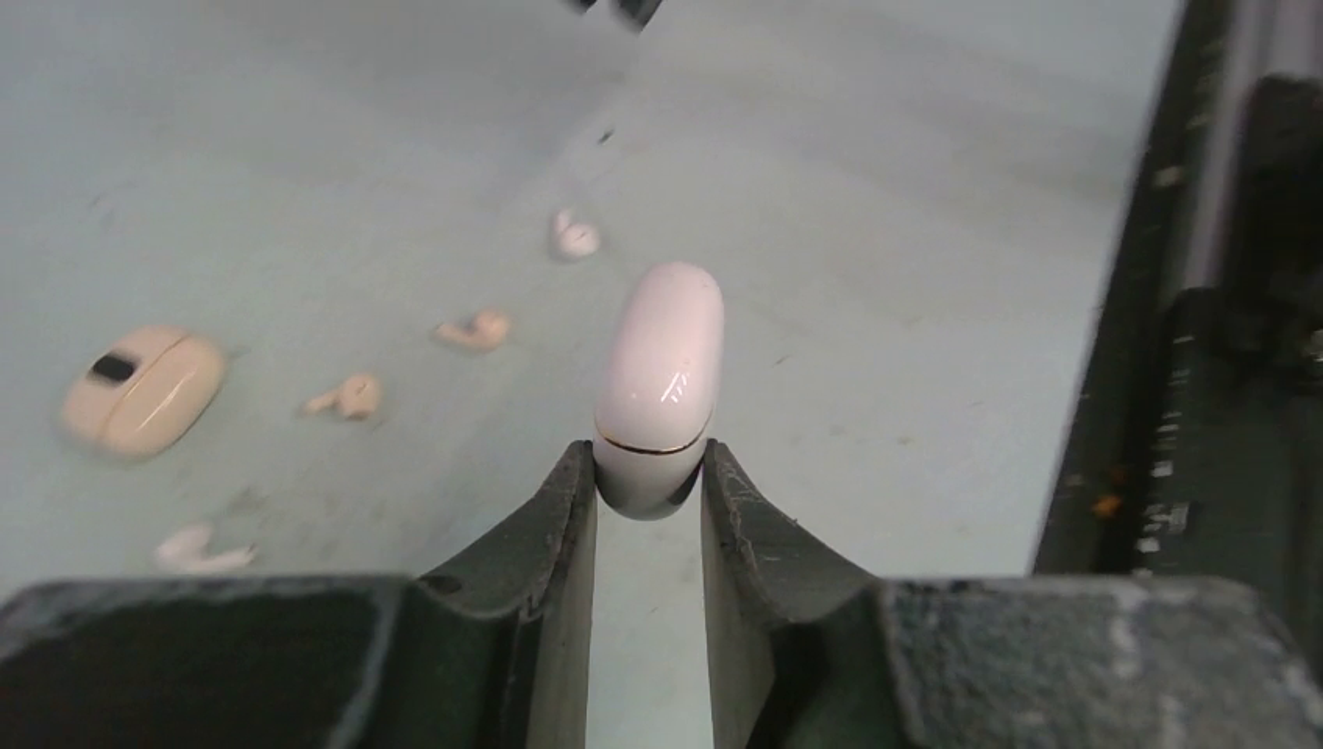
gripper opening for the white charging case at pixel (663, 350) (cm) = 2
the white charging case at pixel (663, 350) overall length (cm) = 5
